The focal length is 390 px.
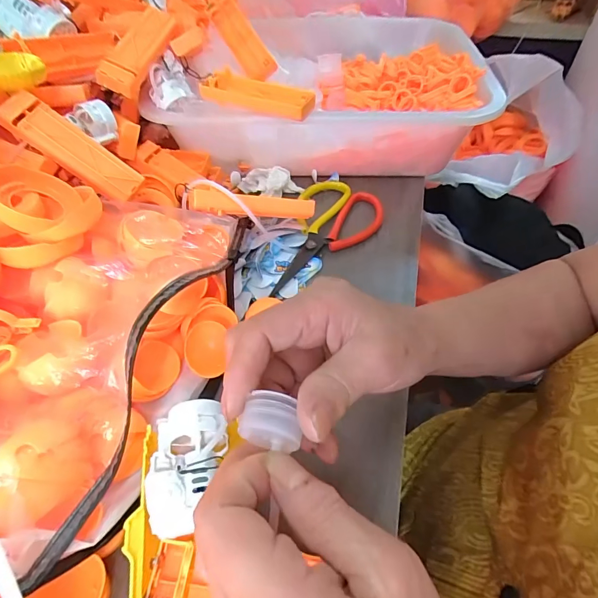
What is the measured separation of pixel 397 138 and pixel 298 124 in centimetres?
10.2

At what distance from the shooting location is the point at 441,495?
0.291 meters

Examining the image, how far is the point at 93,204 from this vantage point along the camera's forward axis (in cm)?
28.8

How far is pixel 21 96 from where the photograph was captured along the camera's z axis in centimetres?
30.1

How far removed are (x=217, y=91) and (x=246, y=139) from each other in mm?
50

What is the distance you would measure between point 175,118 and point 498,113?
312 millimetres

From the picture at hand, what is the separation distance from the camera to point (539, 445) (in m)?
0.216

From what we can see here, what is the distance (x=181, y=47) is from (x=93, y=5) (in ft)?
0.309

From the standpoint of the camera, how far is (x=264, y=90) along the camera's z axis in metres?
0.369

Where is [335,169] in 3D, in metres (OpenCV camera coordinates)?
(0.042, -0.147, 0.443)

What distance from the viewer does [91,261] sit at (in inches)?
11.60

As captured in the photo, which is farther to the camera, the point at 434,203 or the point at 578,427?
the point at 434,203

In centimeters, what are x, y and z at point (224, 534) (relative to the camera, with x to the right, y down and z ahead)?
(-2.3, 7.4, 12.4)

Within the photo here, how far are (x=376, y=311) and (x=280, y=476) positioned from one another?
8.3 cm

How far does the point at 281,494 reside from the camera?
14.4cm

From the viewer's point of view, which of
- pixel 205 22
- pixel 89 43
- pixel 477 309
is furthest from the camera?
pixel 205 22

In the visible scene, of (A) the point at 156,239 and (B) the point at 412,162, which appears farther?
(B) the point at 412,162

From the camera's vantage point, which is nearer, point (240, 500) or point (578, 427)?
point (240, 500)

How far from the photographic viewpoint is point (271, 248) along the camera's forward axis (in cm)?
36.6

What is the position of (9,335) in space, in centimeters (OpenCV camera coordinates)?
(-19.0, 2.4, 25.8)

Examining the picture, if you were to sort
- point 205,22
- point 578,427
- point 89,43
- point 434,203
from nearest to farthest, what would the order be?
point 578,427 → point 89,43 → point 205,22 → point 434,203

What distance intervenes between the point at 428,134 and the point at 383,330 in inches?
11.42

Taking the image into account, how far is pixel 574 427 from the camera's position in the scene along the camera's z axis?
0.192 metres
